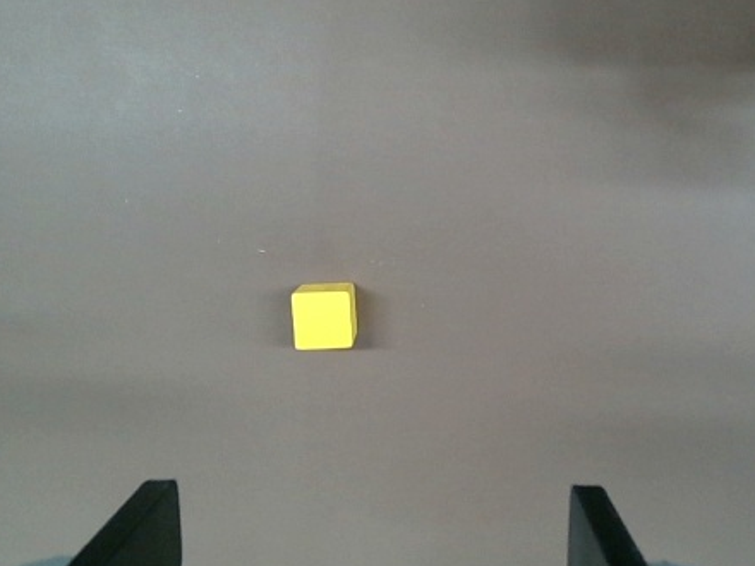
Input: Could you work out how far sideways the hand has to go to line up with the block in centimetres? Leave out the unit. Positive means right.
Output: -7.0
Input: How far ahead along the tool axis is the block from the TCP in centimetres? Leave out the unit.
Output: 39.1
